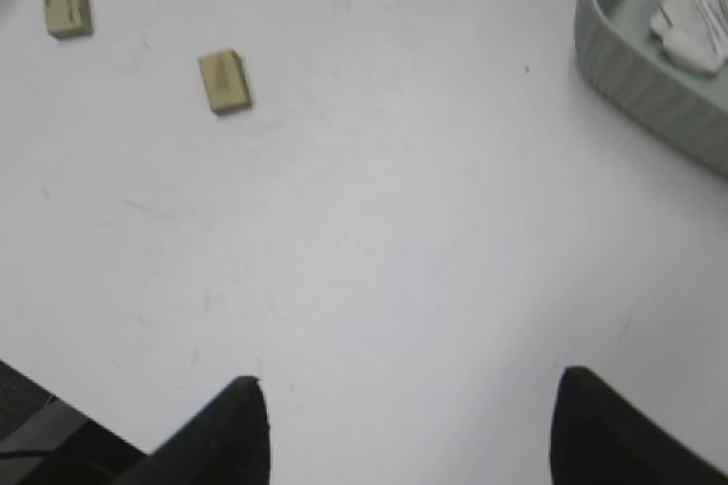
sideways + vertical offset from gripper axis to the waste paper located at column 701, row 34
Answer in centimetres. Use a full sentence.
To center the waste paper located at column 701, row 34 on the tool axis, the gripper moves 15.8 cm right and 5.5 cm up.
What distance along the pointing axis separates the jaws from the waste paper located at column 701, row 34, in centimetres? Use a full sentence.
To be level with the waste paper located at column 701, row 34, the gripper must still advance 25.8 cm.
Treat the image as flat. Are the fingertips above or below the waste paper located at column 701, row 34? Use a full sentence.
The fingertips appear below the waste paper located at column 701, row 34 in the image.
